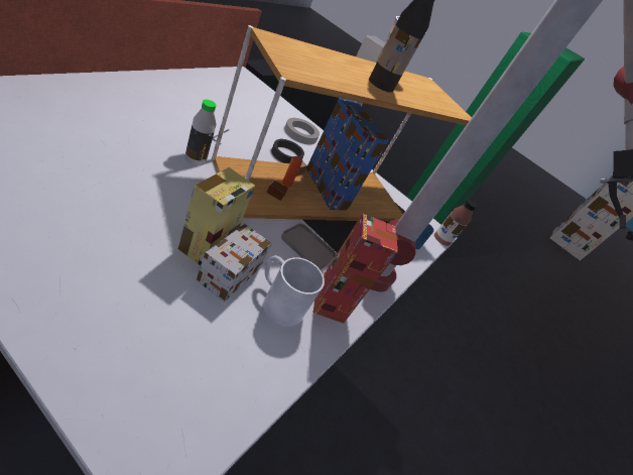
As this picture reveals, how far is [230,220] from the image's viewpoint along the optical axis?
740mm

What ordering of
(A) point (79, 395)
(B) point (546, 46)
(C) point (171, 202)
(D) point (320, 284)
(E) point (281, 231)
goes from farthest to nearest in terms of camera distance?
1. (E) point (281, 231)
2. (C) point (171, 202)
3. (D) point (320, 284)
4. (B) point (546, 46)
5. (A) point (79, 395)

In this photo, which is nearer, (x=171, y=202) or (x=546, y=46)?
(x=546, y=46)

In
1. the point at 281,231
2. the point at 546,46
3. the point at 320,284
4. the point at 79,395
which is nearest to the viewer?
the point at 79,395

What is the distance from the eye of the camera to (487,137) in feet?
2.218

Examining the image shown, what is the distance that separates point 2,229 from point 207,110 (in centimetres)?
44.4

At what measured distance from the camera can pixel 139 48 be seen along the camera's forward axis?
3.726ft

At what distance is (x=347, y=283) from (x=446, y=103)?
20.92 inches

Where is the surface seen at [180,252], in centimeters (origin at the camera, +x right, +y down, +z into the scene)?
(-25.7, 2.9, 77.3)

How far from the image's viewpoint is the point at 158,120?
1045mm

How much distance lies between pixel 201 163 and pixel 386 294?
535mm

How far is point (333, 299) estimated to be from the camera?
766mm

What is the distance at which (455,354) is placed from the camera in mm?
2054

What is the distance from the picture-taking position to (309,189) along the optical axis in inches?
42.20

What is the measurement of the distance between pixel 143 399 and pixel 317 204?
61.2cm

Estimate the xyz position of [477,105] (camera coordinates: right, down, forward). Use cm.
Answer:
(76.2, -62.5, 193.2)

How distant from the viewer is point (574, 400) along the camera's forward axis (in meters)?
2.161

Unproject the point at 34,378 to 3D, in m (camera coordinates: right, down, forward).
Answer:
(-0.368, 0.184, 0.533)

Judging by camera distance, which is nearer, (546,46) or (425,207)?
(546,46)

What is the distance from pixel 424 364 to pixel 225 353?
148.2 centimetres

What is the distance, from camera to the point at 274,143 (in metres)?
1.143

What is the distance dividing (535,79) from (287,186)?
59.4cm
